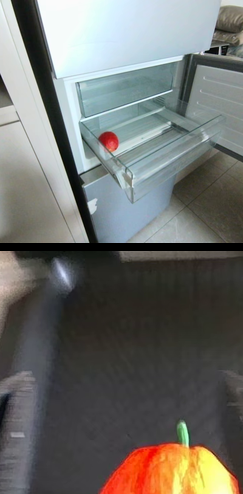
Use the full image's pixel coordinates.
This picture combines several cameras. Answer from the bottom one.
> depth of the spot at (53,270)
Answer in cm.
42.3
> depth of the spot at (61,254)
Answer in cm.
45.5
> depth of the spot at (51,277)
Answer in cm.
41.8
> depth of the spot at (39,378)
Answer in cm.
35.2
